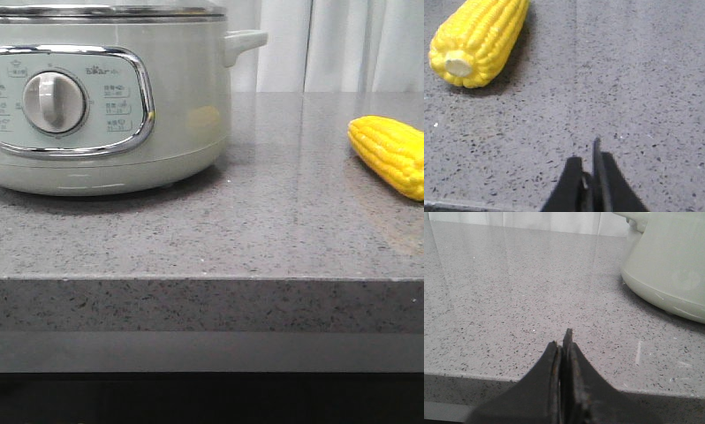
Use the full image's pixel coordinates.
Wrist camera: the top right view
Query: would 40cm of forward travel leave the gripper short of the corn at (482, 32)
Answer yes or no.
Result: no
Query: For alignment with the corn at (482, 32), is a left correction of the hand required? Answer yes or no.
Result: yes
